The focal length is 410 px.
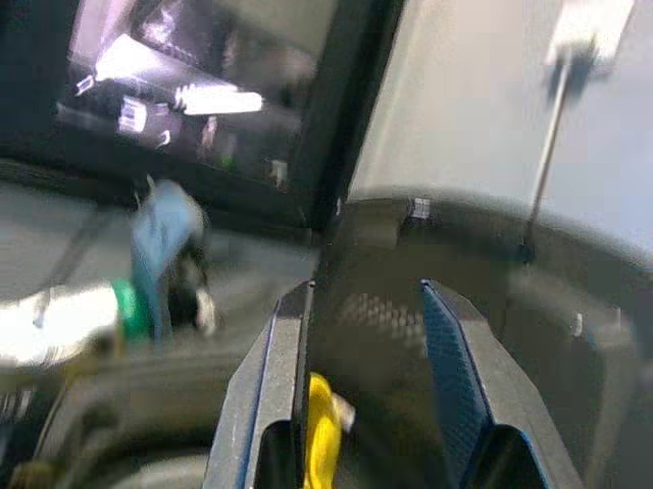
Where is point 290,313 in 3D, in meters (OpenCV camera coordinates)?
(-0.008, 0.016, 0.090)

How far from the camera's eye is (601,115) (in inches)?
19.37

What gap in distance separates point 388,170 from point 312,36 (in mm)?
292

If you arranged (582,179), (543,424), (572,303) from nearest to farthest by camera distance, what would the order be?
1. (543,424)
2. (572,303)
3. (582,179)

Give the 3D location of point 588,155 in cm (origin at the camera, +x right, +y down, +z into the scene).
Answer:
(31.4, -10.2, 49.4)

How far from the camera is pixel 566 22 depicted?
55.2 cm

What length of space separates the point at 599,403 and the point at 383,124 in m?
0.638

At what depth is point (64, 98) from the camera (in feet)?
1.986

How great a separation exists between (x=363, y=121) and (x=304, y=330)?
81.3 centimetres

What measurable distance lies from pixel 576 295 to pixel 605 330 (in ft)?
0.112

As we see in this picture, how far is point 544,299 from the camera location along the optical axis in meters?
0.348

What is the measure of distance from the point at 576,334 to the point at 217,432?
332mm

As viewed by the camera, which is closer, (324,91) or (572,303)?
(572,303)

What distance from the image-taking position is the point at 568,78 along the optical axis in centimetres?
53.2

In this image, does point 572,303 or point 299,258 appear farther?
point 299,258

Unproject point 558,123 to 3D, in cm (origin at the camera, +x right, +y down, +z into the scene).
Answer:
(29.9, -15.0, 53.1)

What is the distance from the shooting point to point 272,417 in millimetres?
68

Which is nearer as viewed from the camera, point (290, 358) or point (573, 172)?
point (290, 358)

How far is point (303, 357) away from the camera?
7.8cm

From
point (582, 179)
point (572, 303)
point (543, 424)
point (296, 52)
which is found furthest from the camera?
point (296, 52)

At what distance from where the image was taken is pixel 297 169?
32.81 inches

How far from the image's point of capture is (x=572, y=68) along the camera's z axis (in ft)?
1.744

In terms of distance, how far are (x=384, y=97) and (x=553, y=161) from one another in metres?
0.399
